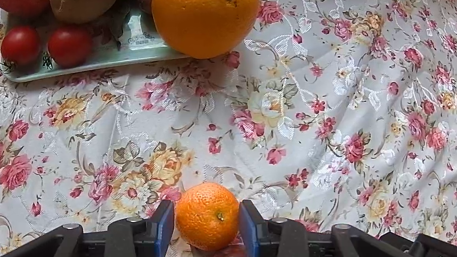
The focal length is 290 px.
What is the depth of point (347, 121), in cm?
20.9
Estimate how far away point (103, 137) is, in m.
0.189
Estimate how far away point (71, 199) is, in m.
0.177
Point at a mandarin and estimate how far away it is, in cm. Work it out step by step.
Location: (207, 209)
Edges: (207, 182), (207, 250)
Size in pixels = 250 − 182 = 68 px
True size ≈ 4.0 cm
Depth = focal length × true size ÷ size in pixels = 290 × 4.0 ÷ 68 = 17.1 cm
